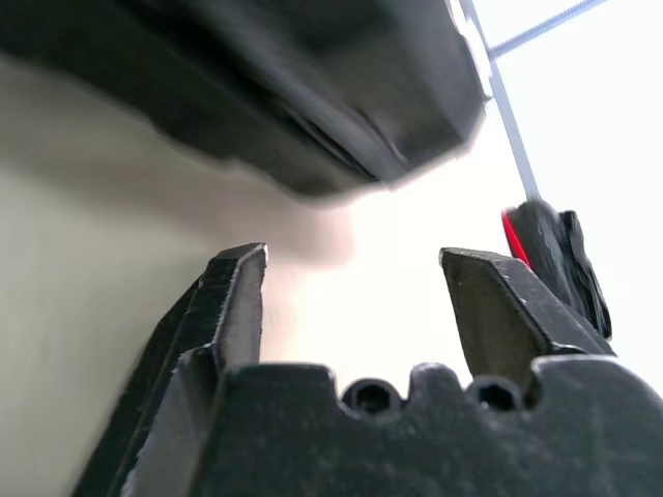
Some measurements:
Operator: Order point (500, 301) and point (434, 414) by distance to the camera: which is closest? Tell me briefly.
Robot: Of point (500, 301) and point (434, 414), the one in front from the camera's view is point (434, 414).
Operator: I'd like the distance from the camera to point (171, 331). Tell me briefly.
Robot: Looking through the camera, point (171, 331) is about 2.6 in away.
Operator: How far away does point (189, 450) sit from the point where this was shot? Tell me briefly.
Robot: The camera is separated from point (189, 450) by 2.5 in.
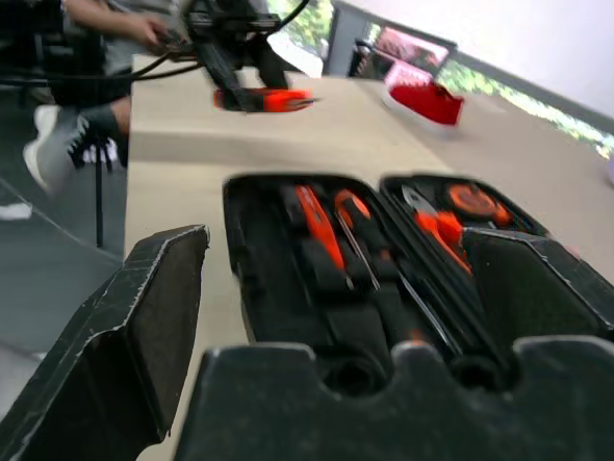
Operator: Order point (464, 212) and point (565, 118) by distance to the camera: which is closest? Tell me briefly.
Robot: Of point (464, 212) and point (565, 118), the one in front from the camera's view is point (464, 212).
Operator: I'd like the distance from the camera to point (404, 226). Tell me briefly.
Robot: Looking through the camera, point (404, 226) is about 13.6 in away.
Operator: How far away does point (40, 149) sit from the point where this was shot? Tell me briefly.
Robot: The camera is separated from point (40, 149) by 34.7 in.
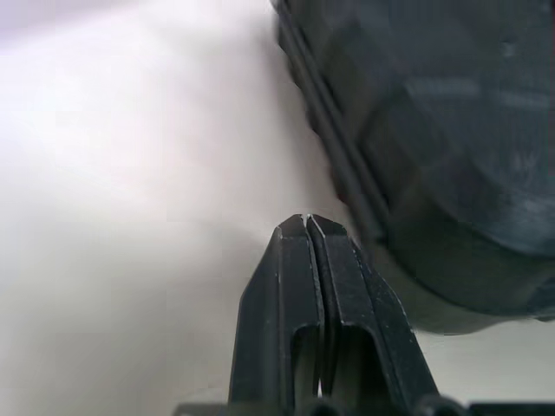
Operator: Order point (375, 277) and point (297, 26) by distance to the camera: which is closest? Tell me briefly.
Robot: Of point (375, 277) and point (297, 26), the one in front from the camera's view is point (375, 277).
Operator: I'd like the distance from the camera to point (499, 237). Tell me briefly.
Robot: Looking through the camera, point (499, 237) is about 2.8 in away.
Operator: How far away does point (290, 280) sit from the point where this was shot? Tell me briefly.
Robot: The camera is separated from point (290, 280) by 2.6 in.
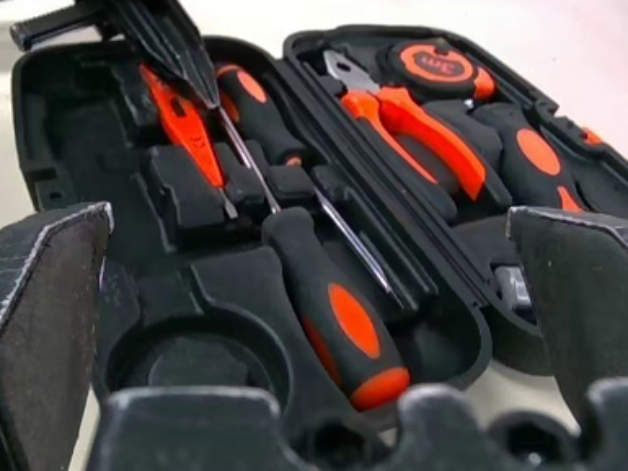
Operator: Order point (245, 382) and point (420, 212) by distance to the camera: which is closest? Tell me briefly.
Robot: Of point (245, 382) and point (420, 212), the one in front from the camera's view is point (245, 382).
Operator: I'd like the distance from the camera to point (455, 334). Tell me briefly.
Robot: Looking through the camera, point (455, 334) is about 9.8 in away.
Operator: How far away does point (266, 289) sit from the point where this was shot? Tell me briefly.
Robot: The camera is separated from point (266, 289) by 9.6 in.
